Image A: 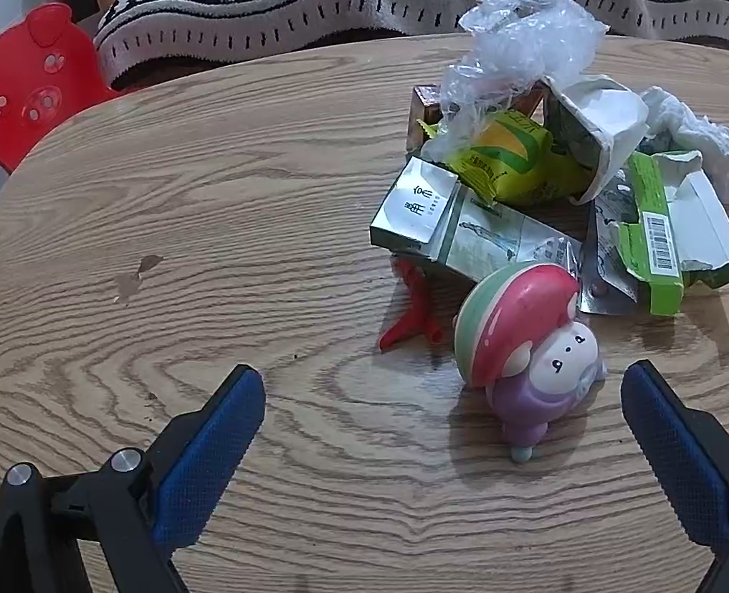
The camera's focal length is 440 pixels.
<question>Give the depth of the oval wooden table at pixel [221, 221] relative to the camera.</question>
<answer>28.4 centimeters</answer>
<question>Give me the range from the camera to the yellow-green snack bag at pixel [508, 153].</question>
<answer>20.1 centimeters</answer>
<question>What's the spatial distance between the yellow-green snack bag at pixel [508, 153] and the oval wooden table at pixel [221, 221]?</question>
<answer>18.9 centimeters</answer>
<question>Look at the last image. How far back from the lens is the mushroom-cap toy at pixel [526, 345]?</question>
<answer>15.2 centimeters</answer>
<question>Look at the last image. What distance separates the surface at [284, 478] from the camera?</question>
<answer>18.6 centimeters</answer>
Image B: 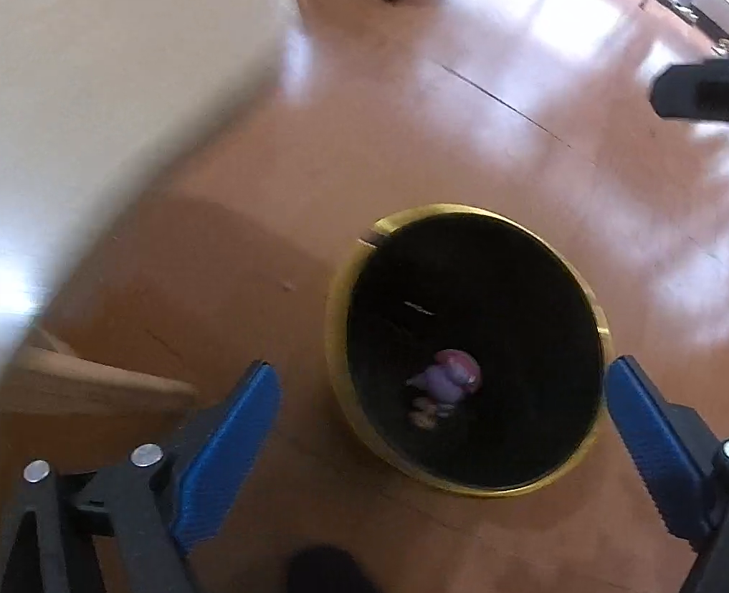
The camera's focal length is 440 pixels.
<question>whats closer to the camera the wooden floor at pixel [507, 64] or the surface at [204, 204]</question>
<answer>the surface at [204, 204]</answer>
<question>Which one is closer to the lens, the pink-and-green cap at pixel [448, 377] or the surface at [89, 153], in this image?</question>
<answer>the surface at [89, 153]</answer>
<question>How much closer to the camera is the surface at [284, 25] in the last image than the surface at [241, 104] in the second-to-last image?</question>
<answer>21.7 centimeters</answer>
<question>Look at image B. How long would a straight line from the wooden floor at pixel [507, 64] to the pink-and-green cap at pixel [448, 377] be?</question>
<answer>85.9 centimeters</answer>
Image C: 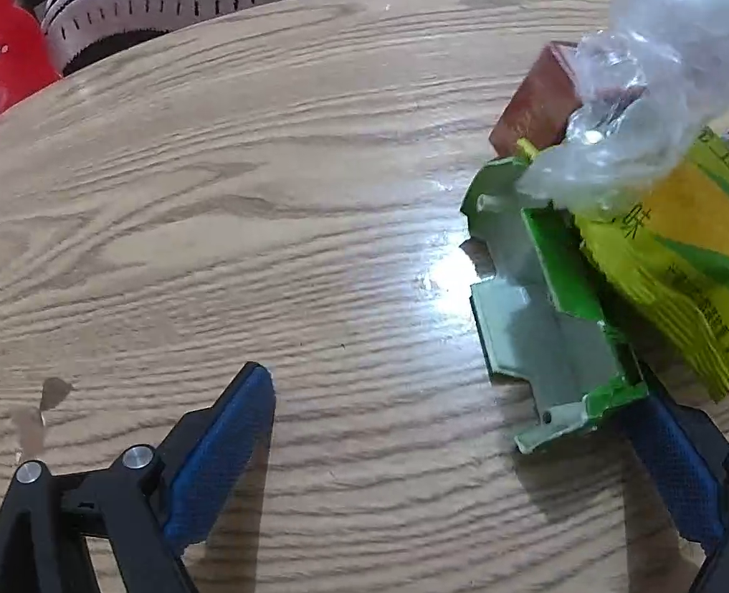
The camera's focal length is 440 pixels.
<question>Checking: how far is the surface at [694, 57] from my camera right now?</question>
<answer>6.2 centimeters</answer>
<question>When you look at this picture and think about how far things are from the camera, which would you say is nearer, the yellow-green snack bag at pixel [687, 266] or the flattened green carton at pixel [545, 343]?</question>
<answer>the yellow-green snack bag</answer>
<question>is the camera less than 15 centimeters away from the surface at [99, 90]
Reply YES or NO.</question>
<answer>NO</answer>
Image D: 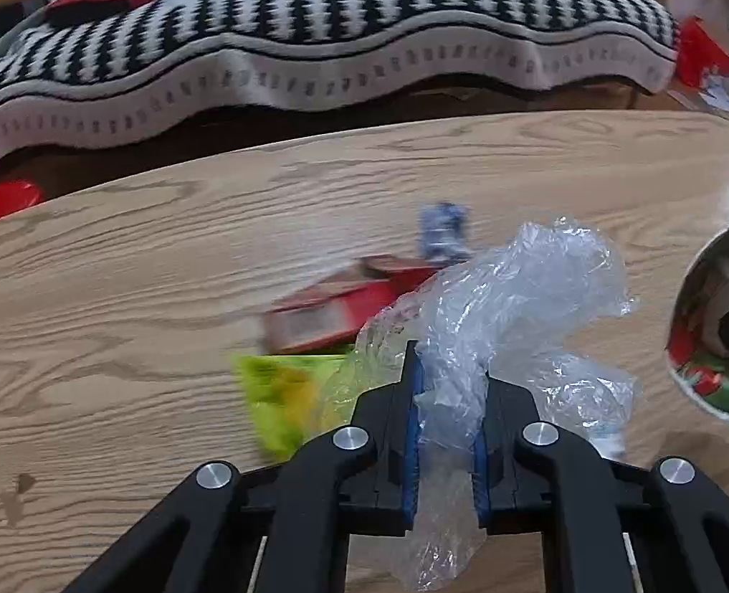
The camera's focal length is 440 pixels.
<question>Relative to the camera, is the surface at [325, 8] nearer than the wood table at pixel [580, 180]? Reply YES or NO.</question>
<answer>NO</answer>
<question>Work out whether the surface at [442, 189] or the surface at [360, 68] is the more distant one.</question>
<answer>the surface at [360, 68]</answer>
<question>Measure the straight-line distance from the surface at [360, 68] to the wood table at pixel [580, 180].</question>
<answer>50.1 centimeters</answer>
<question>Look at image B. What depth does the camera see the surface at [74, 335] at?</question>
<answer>49.8 centimeters</answer>
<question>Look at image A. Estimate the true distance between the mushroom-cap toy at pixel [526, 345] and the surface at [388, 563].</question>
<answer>10.7 centimeters</answer>
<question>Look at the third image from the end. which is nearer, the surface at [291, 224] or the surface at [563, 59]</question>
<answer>the surface at [291, 224]</answer>
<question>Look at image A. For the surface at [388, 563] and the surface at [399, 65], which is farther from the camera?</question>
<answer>the surface at [399, 65]</answer>
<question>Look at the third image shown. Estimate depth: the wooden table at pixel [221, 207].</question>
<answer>16.8 centimeters</answer>
